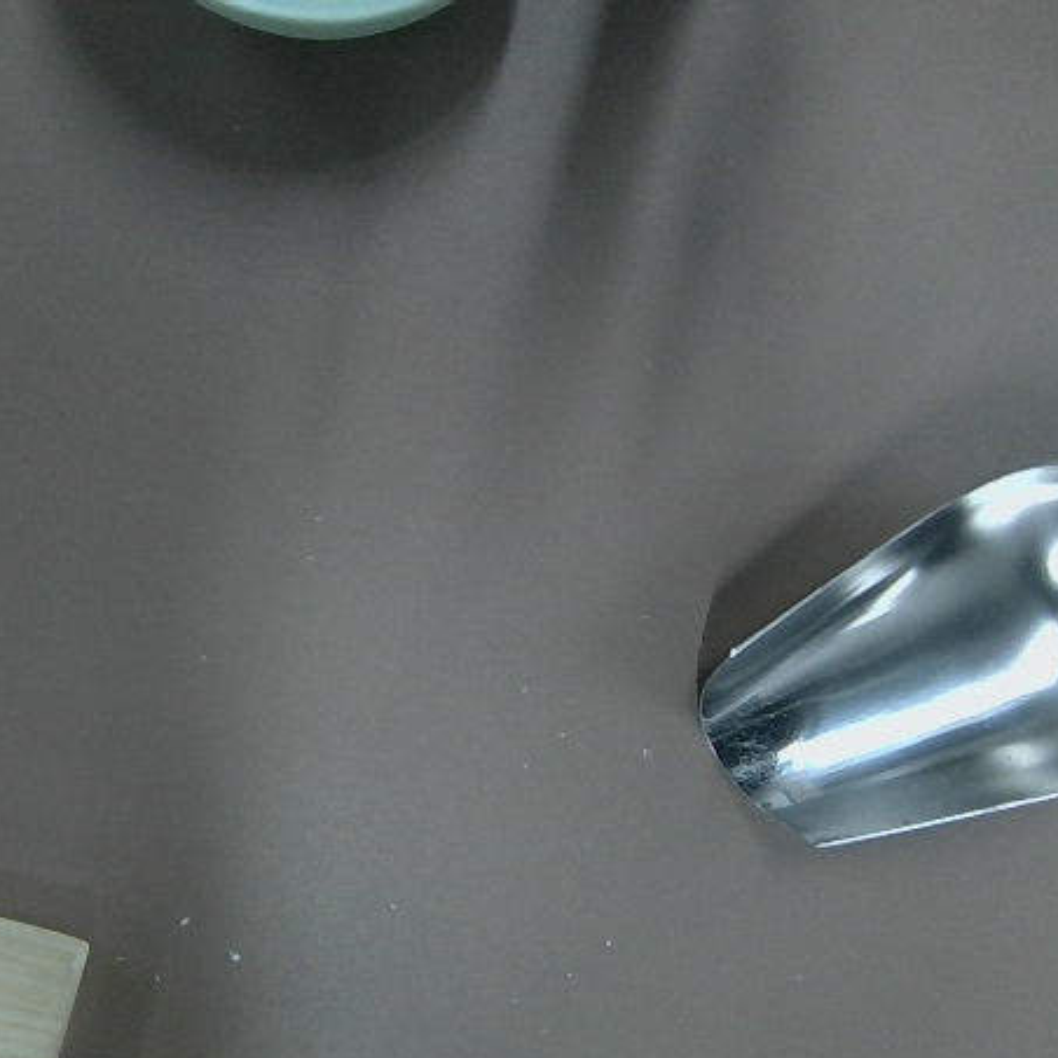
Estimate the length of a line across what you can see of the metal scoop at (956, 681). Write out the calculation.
Physical size ≈ 9.1 cm
Edge pixels: (919, 520), (987, 812)
Size in pixels = sqrt((987 - 919)^2 + (812 - 520)^2) = 300 px
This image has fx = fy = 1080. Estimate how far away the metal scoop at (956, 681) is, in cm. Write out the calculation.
Distance = focal length * physical size / size in pixels = 1080 * 9.1 / 300 = 32.8 cm
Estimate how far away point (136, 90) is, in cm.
30.9
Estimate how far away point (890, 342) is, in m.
0.33
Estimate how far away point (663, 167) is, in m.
0.32
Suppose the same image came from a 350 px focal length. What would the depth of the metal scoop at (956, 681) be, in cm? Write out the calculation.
Distance = focal length * physical size / size in pixels = 350 * 9.1 / 300 = 10.6 cm
